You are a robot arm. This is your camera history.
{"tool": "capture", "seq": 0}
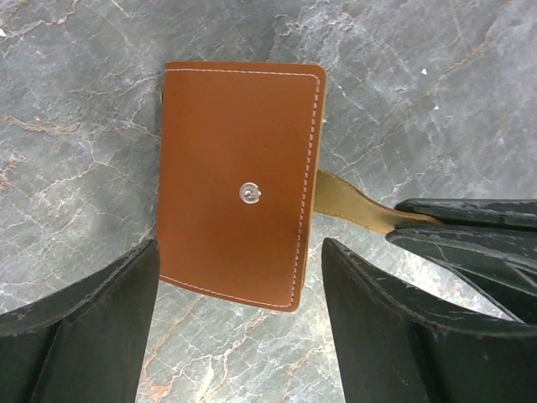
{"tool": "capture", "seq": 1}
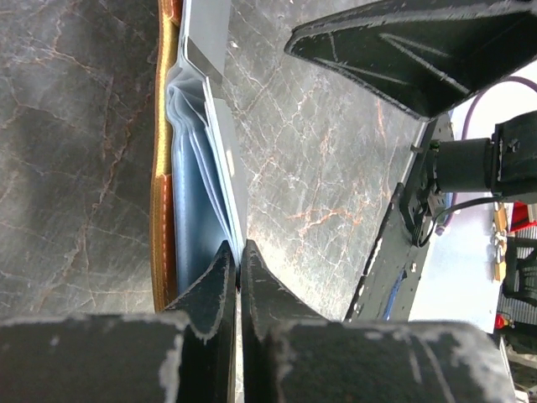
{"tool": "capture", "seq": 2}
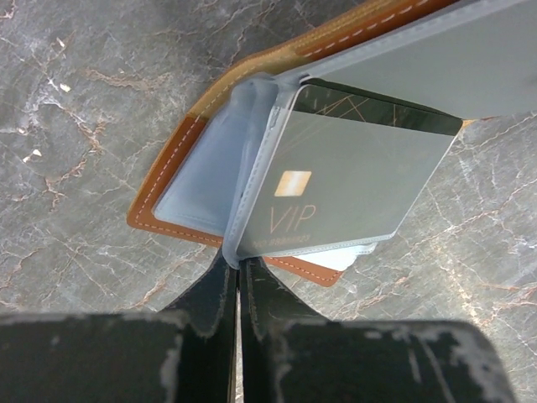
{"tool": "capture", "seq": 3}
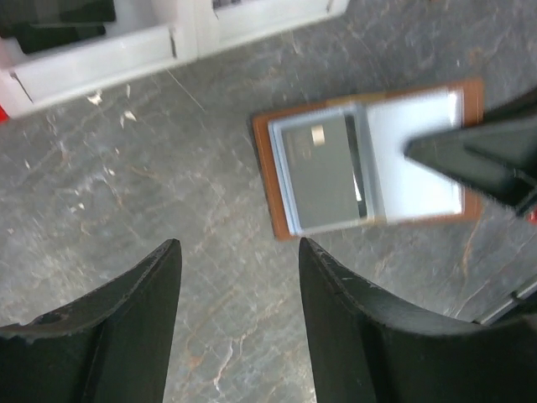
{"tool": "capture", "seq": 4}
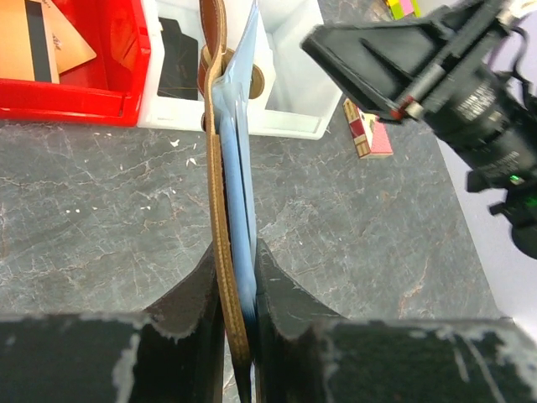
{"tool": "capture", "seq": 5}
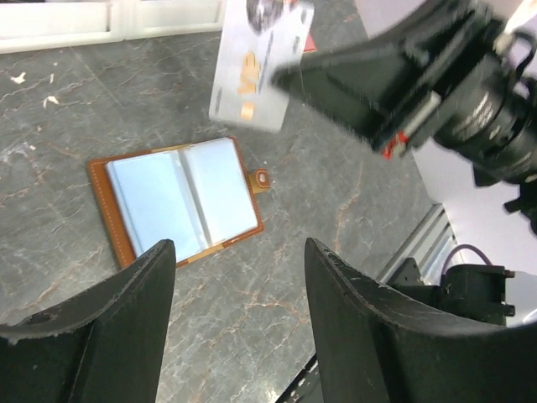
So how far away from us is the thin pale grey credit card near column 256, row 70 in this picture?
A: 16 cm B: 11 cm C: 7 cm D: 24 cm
D
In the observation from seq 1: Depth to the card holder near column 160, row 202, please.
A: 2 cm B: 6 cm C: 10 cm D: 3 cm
C
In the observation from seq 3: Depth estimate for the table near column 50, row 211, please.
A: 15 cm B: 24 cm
B
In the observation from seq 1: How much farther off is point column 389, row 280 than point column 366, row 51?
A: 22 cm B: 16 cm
A
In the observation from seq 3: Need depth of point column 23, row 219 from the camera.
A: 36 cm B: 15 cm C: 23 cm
C
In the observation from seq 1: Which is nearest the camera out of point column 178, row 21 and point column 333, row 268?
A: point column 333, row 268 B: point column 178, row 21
B
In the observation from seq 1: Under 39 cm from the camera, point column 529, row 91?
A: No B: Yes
A
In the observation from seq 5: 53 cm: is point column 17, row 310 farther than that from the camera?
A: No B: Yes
A
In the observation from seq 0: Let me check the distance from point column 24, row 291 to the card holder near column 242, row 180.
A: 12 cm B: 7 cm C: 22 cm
A
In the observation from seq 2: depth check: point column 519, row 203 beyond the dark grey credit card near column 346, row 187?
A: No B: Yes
B
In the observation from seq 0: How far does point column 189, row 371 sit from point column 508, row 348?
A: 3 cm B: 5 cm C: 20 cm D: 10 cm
C
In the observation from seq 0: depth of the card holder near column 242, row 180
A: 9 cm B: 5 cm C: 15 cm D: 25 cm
C
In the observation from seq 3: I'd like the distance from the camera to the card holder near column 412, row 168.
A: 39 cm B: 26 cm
B
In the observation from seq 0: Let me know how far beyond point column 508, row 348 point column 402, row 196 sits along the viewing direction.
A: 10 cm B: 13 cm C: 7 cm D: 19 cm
D
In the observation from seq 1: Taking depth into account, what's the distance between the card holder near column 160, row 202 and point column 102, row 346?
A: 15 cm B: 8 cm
B
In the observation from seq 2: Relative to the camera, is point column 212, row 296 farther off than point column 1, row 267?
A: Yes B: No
B
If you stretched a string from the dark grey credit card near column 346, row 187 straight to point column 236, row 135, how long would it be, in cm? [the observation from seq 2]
4 cm
